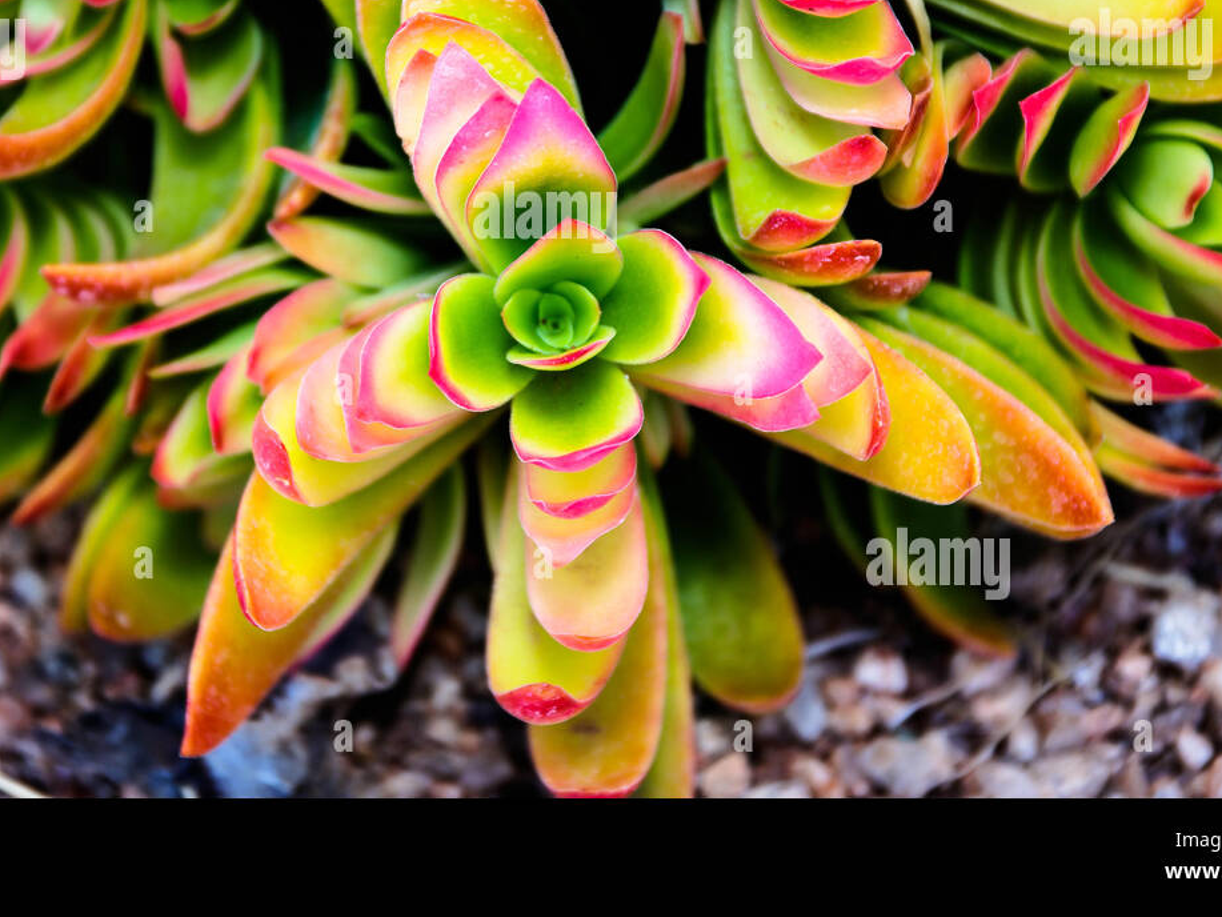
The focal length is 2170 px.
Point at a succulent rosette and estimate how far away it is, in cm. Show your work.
Location: (581, 401)
Endpoints: (263, 352), (1094, 463)
Apparent size = √((1094 - 263)² + (463 - 352)²) = 838 px
Physical size ≈ 12.0 cm
Depth = focal length · physical size / apparent size = 2170 · 12.0 / 838 = 31.1 cm
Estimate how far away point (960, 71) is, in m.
0.331
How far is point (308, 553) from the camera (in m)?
0.322
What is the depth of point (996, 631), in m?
0.368
